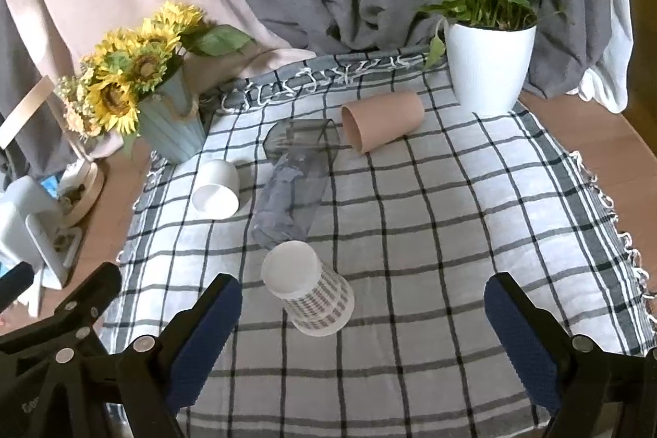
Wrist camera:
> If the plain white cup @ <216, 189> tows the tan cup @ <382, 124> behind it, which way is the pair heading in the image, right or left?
left
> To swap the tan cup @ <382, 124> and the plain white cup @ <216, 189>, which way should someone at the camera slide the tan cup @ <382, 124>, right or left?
left
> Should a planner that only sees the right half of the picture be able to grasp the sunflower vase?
no
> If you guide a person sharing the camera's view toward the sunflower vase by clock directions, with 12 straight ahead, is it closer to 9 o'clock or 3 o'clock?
9 o'clock
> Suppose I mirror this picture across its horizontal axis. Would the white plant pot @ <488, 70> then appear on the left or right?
right
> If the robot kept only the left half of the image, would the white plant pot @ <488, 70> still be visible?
no
